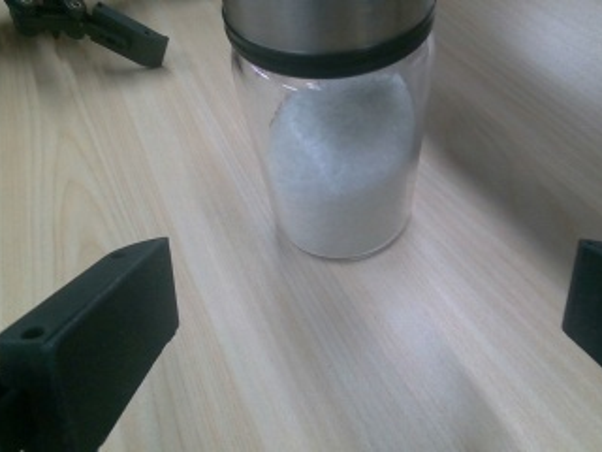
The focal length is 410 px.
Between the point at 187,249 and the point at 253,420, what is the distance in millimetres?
73

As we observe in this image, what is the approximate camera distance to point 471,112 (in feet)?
0.69

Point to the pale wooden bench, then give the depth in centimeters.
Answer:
[520,189], 17.7 centimeters

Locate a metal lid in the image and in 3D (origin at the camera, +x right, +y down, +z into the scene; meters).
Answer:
(330, 25), at (0.007, -0.045, 0.091)

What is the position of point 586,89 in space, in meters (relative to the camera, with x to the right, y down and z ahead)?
(0.159, -0.076, 0.215)

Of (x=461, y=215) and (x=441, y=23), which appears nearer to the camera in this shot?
(x=461, y=215)

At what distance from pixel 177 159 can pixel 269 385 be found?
0.392 feet

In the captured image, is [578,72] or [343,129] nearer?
[343,129]

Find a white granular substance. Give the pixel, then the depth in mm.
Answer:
(339, 179), 128 mm

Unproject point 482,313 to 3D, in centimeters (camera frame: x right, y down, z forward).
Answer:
(6.6, 3.2, 14.4)

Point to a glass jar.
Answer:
(339,142)

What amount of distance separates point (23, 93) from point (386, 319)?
240 mm

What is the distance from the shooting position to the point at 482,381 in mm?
130

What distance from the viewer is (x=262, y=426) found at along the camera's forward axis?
12.9cm

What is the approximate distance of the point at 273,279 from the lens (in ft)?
0.53

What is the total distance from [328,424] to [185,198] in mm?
113

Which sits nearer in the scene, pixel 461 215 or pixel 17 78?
pixel 461 215

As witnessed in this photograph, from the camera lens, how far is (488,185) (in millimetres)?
180

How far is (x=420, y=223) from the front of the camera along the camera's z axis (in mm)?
170

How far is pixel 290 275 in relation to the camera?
16.0 centimetres

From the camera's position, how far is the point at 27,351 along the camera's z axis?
0.188 ft
